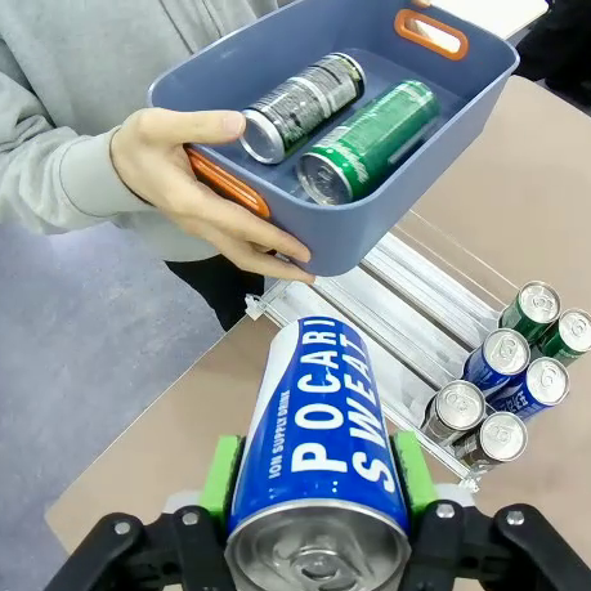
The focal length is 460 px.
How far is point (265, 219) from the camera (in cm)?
32.4
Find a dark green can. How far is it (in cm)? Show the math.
Position in the image: (370, 139)
Edge pixels: (350, 117), (389, 167)
Size in pixels = sqrt((389 - 350)^2 + (167 - 117)^2) = 63 px
Physical size ≈ 4.8 cm
Depth = focal length * physical size / size in pixels = 460 * 4.8 / 63 = 35.0 cm
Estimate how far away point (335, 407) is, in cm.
13.1
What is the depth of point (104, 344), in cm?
158.8
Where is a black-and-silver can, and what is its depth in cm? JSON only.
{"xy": [304, 103], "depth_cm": 34.4}
